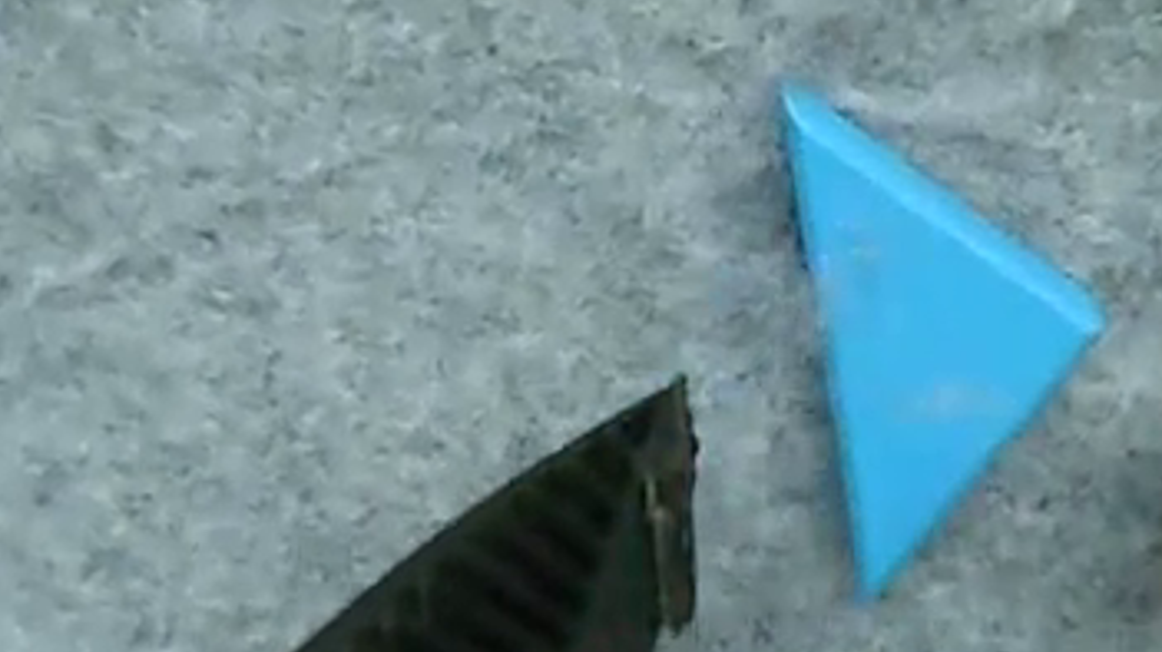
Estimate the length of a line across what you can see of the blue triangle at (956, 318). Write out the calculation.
Physical size ≈ 2.4 cm
Edge pixels: (823, 340), (1091, 296)
Size in pixels = √((1091 − 823)² + (340 − 296)²) = 272 px
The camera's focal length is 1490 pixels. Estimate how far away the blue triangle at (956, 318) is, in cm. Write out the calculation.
Distance from the camera = focal length × physical size ÷ size in pixels = 1490 × 2.4 ÷ 272 = 13.1 cm
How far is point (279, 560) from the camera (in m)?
0.145
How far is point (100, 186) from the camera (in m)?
0.135
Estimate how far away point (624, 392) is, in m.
0.139
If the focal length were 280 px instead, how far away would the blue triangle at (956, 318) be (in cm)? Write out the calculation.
Distance from the camera = focal length × physical size ÷ size in pixels = 280 × 2.4 ÷ 272 = 2.5 cm
